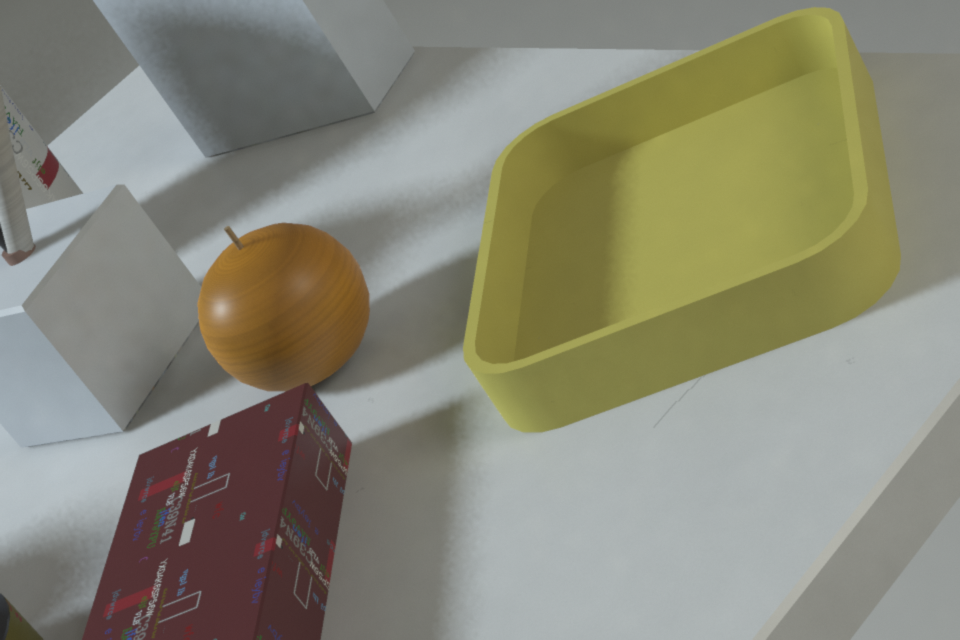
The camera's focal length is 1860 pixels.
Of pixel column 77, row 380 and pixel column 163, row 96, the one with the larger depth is pixel column 163, row 96.
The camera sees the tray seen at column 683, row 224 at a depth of 68 centimetres.
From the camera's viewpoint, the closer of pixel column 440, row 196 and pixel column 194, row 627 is pixel column 194, row 627.
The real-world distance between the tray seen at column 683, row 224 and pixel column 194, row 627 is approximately 23 centimetres.
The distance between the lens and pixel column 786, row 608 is 51 centimetres.
